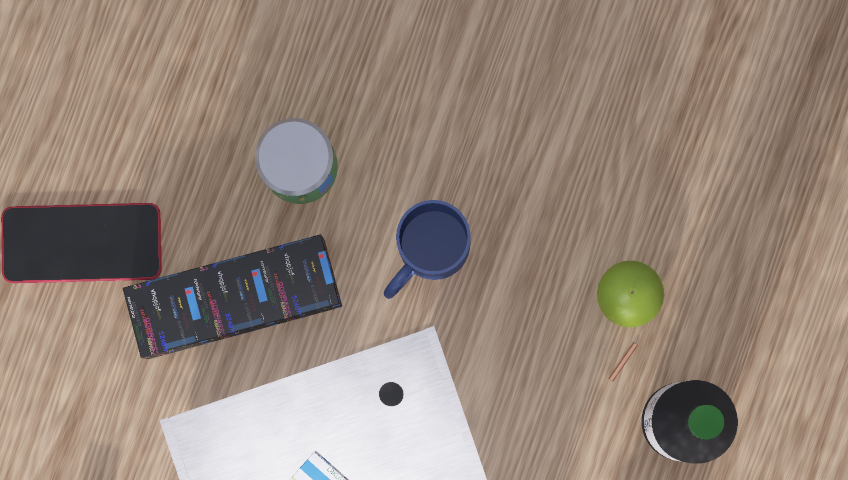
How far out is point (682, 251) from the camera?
2.77 metres

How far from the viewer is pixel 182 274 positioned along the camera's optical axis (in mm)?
2702

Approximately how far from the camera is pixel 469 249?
8.955 feet

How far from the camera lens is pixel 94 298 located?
277.2cm

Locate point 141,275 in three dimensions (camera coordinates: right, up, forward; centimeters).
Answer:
(-27.6, -3.5, 276.4)

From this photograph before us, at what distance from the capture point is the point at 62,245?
9.078 feet

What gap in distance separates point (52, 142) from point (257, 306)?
0.897 ft

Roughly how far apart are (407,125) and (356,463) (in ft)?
1.36

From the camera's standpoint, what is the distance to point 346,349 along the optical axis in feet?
9.07

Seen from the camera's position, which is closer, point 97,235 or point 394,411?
point 394,411

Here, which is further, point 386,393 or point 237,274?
point 237,274

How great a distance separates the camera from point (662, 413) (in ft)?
8.39

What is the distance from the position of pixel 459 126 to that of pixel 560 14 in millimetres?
149

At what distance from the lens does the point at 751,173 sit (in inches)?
109.07

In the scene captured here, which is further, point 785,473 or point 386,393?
point 785,473

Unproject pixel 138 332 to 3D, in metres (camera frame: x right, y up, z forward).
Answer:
(-0.273, -0.088, 2.699)

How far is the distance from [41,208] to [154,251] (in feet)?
0.39
